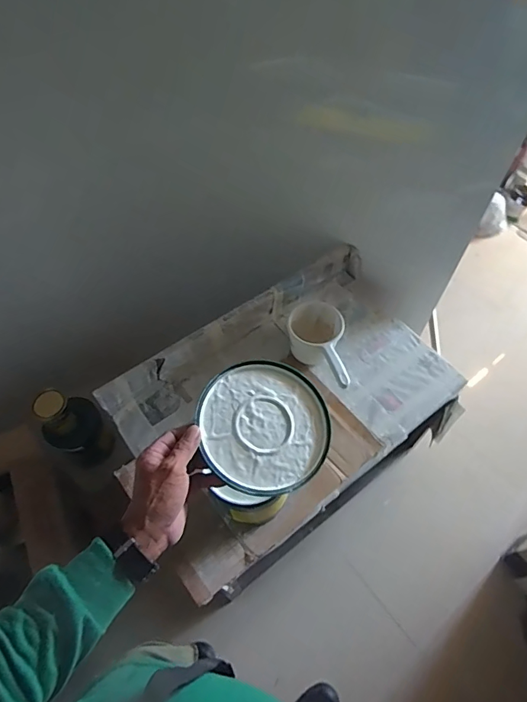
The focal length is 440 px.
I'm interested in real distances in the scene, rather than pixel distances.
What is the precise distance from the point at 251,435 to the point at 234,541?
0.499 metres

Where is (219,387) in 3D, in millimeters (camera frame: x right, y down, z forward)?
(-56, 47, 570)

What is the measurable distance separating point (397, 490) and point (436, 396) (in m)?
0.511

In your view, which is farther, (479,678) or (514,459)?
(514,459)

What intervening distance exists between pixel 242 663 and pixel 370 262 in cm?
118.3

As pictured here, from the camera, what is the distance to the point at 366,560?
1396 millimetres

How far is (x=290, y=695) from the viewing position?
1.212 meters

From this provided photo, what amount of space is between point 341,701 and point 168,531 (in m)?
1.103

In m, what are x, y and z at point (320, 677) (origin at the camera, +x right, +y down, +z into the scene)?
(0.159, 0.910, 1.236)

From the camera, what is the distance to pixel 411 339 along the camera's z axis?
1.206 m

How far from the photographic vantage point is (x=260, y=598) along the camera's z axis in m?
1.312

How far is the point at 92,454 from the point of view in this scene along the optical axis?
4.448 ft

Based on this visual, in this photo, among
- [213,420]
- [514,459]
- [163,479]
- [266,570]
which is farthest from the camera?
[514,459]

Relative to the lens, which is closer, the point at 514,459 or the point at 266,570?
the point at 266,570

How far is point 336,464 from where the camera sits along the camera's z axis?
103.6 centimetres

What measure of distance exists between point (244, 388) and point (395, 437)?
2.017 ft

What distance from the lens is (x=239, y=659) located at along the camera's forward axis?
1.236 metres

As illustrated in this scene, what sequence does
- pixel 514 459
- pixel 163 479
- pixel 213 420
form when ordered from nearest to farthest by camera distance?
pixel 163 479 < pixel 213 420 < pixel 514 459

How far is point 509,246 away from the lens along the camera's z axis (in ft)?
6.950

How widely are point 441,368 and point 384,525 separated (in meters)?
0.608

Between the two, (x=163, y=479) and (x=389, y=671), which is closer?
(x=163, y=479)

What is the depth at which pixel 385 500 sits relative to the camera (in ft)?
4.812

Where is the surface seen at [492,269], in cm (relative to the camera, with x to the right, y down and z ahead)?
(108.9, -38.7, 211.1)
